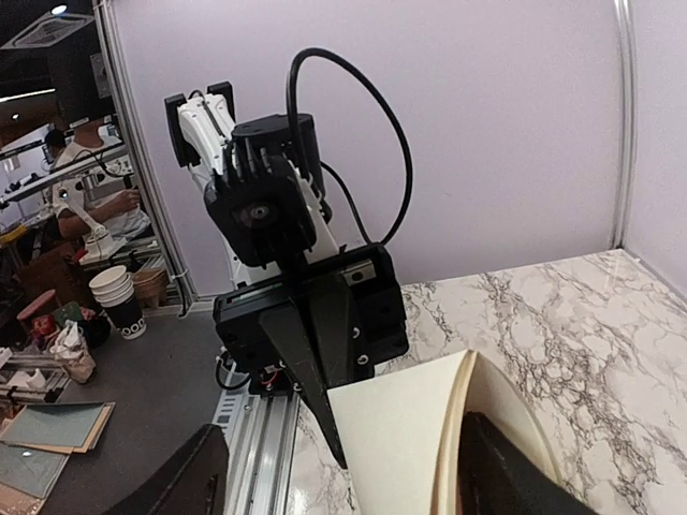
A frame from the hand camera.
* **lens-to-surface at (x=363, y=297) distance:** 0.210 m.
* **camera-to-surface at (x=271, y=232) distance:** 0.163 m.
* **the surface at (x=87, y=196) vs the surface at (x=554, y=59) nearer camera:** The surface at (x=554, y=59).
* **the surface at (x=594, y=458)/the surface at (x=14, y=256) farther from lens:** The surface at (x=14, y=256).
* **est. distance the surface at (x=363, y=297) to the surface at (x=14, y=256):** 3.535 m.
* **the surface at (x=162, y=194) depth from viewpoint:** 0.711 m.
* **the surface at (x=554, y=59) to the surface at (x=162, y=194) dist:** 0.842 m.
